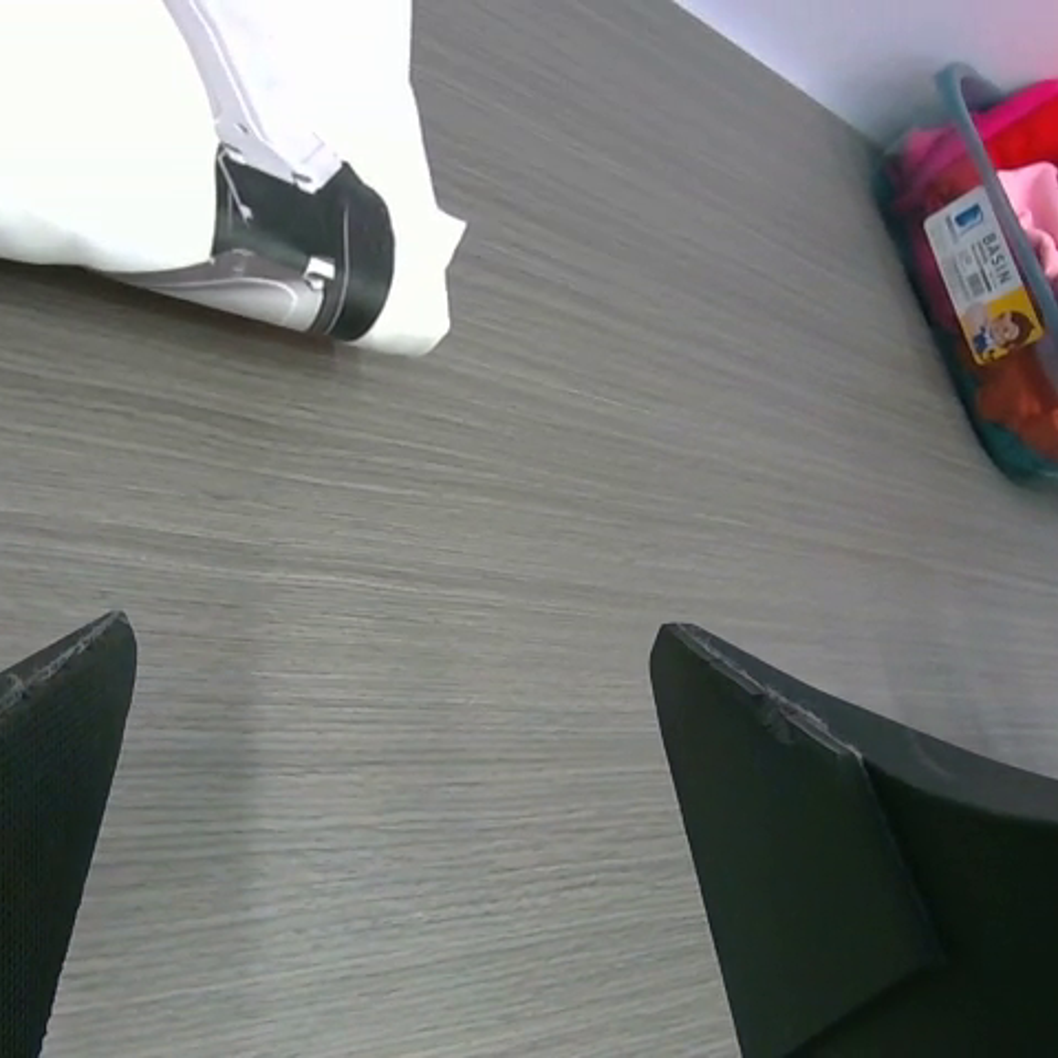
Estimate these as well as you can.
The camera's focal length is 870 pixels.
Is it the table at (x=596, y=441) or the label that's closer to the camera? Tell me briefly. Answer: The table, I think.
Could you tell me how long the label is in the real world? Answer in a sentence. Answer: It's about 123 millimeters long.
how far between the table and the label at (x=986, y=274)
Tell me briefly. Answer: Just about 440 millimeters.
